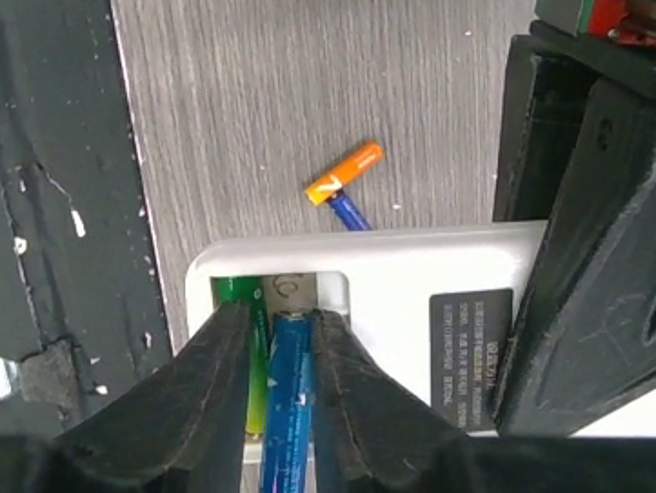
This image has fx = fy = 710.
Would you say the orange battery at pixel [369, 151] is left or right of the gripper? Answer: right
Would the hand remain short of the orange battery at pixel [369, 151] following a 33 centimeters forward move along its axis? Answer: no
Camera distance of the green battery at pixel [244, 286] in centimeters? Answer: 14.7
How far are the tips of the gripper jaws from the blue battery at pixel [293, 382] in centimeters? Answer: 1.5
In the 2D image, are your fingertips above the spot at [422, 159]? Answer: no
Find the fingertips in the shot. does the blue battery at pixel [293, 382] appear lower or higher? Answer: lower
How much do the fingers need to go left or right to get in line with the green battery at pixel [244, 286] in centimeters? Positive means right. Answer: -0.7
